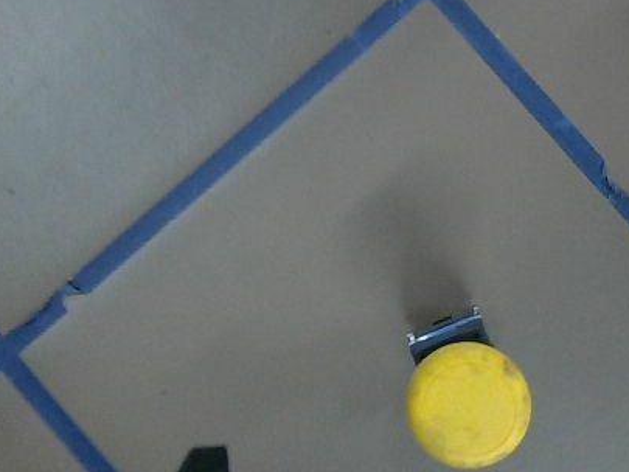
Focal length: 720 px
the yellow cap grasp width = 4 centimeters
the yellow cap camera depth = 23 centimeters
